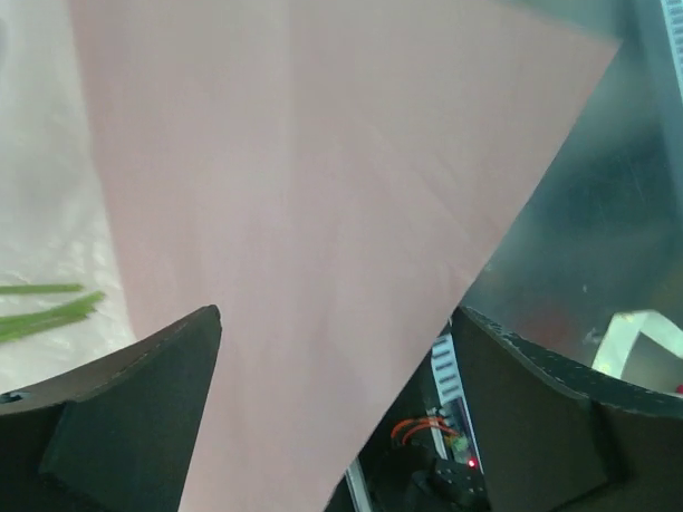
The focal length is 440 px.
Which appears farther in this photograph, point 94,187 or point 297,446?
point 297,446

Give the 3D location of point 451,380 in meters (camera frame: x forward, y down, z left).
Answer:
(0.395, 0.114, -0.100)

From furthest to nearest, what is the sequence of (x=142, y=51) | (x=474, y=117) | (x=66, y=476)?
(x=474, y=117) → (x=142, y=51) → (x=66, y=476)

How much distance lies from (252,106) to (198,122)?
0.045 metres

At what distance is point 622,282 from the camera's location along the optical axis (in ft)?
1.466

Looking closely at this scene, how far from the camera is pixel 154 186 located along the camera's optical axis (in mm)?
333

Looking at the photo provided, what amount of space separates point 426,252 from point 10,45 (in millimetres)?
350

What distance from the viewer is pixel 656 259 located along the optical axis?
459 millimetres

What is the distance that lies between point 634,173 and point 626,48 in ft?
0.421

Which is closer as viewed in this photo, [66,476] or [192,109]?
[66,476]

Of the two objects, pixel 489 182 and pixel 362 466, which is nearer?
pixel 362 466

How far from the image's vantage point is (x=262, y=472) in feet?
1.149

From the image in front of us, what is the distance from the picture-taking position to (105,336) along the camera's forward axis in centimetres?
32.2

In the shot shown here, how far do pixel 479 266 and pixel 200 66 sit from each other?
0.960ft

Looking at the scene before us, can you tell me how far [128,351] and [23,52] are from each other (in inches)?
12.59

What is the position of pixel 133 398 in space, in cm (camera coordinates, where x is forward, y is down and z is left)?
(8.8, 2.9, 4.2)

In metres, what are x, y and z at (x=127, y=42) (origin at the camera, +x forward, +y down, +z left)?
(0.330, -0.160, 0.161)

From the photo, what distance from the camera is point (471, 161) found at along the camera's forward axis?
407 mm

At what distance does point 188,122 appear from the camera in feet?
1.117

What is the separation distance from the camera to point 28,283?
11.59 inches

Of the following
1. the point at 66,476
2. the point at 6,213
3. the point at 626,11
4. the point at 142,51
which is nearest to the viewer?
the point at 66,476

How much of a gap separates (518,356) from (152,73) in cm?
34.1

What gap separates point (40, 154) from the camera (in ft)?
1.022
